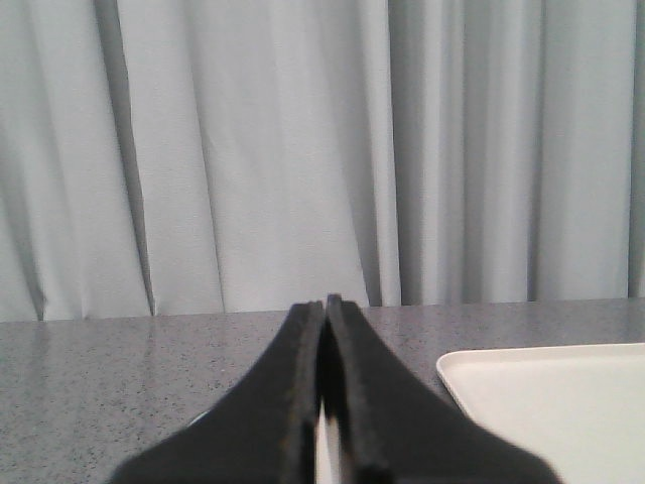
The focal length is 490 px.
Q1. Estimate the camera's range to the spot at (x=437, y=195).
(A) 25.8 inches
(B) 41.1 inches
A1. A

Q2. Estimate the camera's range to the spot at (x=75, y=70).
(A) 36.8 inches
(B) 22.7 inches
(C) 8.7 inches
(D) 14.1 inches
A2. B

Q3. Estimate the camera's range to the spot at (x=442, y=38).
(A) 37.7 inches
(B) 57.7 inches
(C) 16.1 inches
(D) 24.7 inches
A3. D

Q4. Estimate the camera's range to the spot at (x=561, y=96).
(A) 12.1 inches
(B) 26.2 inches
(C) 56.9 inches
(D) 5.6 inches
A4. B

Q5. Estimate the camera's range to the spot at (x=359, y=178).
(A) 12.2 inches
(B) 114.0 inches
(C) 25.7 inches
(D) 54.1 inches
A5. C

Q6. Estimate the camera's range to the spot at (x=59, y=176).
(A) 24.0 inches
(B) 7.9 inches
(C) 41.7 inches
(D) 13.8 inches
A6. A

